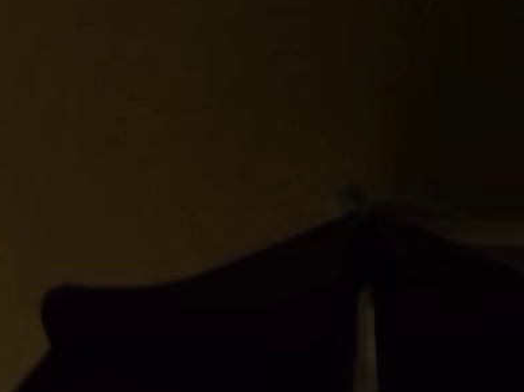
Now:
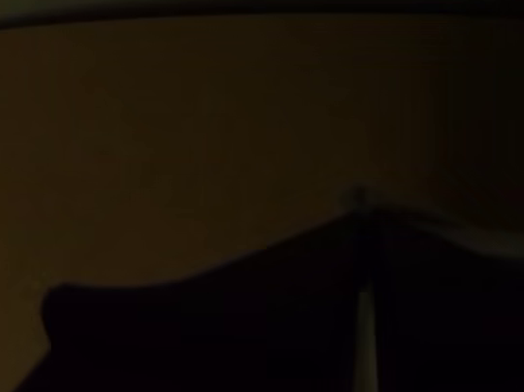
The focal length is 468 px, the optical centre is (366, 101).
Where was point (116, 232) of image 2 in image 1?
[69, 218]
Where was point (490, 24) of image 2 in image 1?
out of view
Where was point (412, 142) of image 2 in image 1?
[419, 96]
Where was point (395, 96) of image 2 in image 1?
[396, 41]
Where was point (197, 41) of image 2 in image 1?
out of view
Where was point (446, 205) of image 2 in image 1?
[463, 173]
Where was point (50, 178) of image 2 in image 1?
[0, 158]
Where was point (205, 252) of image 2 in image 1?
[170, 239]
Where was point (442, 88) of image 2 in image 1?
[453, 31]
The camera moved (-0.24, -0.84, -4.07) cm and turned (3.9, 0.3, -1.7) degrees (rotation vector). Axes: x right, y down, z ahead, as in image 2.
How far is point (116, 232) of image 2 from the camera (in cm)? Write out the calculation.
Match in image 1: (69, 218)
Lens distortion: too large to triangulate
Depth by eye ≈ 19.0 cm
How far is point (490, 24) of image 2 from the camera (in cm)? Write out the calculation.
Match in image 1: out of view, so can't triangulate
Depth by eye ≈ 24.8 cm
